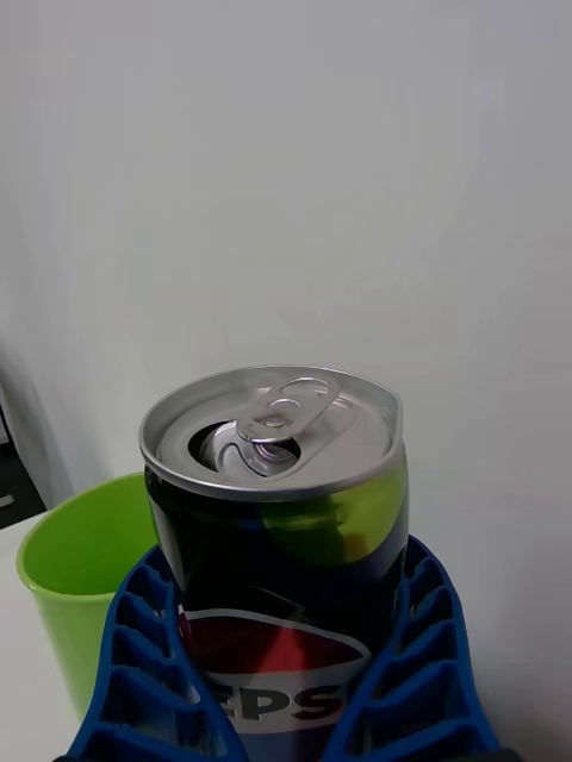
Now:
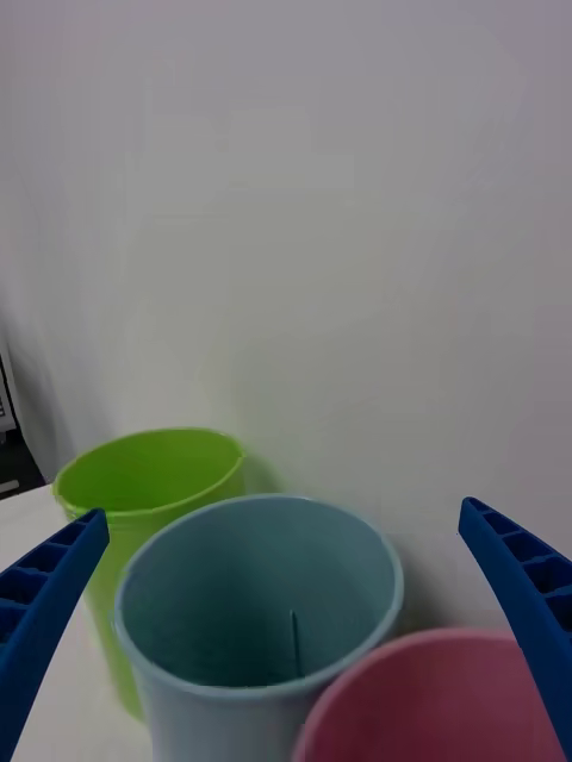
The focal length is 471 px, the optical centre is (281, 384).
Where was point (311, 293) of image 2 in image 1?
[316, 320]
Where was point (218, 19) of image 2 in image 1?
out of view
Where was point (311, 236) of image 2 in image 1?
[314, 251]
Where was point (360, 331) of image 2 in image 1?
[379, 370]
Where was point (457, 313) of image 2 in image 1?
[514, 356]
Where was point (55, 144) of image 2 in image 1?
[24, 148]
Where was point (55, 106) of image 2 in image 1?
[21, 106]
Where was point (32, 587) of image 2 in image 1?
on the gripper
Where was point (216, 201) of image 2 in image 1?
[197, 210]
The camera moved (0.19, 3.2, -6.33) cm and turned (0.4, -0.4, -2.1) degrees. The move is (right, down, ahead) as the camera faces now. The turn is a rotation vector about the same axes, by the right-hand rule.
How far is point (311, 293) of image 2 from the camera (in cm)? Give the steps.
Same point in image 1: (316, 320)
Lens distortion: small
Corrected for the turn = (316, 320) rotated by (-0.4, 0.4, 2.1) degrees = (322, 325)
Shift in y = 325 - 293 = 32 px
Pixels from centre = 325 - 384 = -59 px
Depth = (focal length * move down - pixels from centre * move ahead) / shift = (471 * 3.2 - (-59) * (-6.33)) / 32 = (1507.2 - 373.47) / 32 = 1133.73 / 32 = 35.4 cm
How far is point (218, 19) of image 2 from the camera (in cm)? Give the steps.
Same point in image 1: out of view, so can't triangulate
Depth: about 36.6 cm
